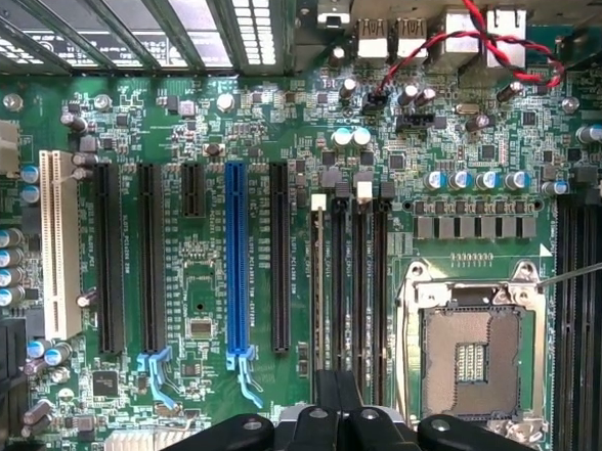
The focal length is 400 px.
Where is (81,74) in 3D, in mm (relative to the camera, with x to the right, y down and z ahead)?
(-107, -74, 197)

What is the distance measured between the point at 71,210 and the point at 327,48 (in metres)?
0.145

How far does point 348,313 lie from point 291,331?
0.030 metres

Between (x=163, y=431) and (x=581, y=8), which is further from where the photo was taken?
(x=163, y=431)

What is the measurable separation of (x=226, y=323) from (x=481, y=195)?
14.3 centimetres

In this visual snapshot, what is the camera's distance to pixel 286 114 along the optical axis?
199mm

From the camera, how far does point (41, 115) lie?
195mm

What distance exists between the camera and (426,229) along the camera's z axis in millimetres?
197

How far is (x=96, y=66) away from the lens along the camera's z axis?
190 millimetres

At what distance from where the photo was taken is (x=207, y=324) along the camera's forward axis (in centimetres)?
20.0

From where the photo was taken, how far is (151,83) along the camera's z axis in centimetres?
19.7

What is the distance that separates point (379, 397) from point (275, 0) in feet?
0.593

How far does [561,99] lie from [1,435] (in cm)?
31.5

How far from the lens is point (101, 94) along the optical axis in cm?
19.6

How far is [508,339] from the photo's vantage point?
20.3cm

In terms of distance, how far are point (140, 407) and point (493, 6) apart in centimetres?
24.7

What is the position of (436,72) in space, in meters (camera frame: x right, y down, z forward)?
(0.067, -0.075, 0.197)

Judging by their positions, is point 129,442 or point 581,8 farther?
point 129,442

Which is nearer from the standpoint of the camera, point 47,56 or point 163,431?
point 47,56

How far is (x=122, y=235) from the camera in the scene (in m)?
0.198

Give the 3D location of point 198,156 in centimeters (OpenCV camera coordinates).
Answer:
(-5.0, -3.4, 19.9)
